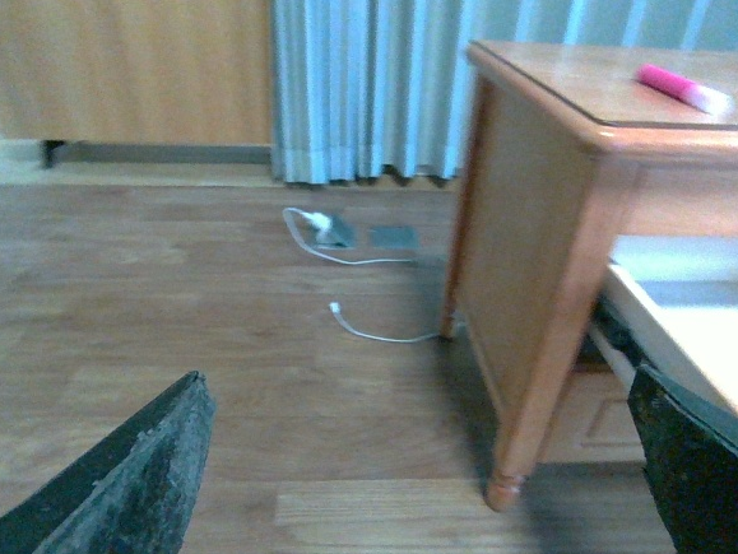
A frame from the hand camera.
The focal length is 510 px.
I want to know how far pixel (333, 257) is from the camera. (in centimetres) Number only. 122.0
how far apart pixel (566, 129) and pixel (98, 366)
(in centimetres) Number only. 83.3
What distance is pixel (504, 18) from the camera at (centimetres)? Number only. 138.4
